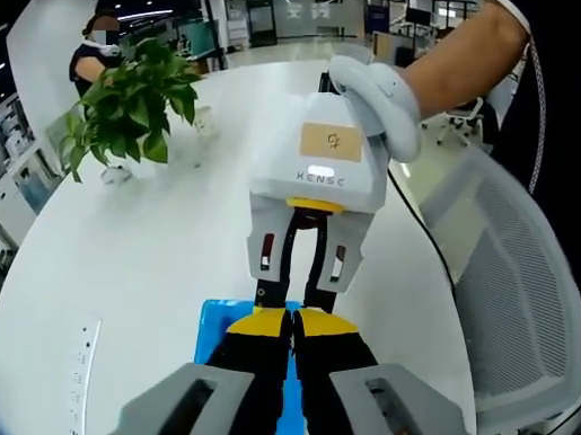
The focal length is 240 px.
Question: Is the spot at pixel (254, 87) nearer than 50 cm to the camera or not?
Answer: Nope

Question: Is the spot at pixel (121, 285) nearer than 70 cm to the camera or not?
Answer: Yep

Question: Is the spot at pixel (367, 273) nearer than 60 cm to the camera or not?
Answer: Yep

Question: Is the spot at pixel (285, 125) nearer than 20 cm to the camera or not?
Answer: Yep

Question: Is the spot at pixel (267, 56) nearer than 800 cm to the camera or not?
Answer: Yep

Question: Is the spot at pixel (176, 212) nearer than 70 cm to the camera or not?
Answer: Yep

